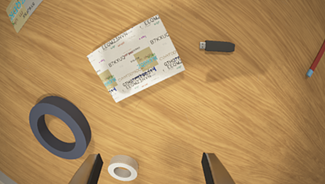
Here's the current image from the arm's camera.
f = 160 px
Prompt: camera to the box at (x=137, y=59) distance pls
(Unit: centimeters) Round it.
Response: ~17 centimeters

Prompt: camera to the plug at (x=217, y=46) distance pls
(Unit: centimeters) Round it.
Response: ~18 centimeters

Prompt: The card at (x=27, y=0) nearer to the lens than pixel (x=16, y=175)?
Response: yep

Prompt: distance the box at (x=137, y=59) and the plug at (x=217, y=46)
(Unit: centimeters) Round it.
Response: ~9 centimeters

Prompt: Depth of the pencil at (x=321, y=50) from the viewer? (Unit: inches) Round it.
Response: ~7 inches

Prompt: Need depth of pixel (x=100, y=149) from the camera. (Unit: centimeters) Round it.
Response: ~25 centimeters

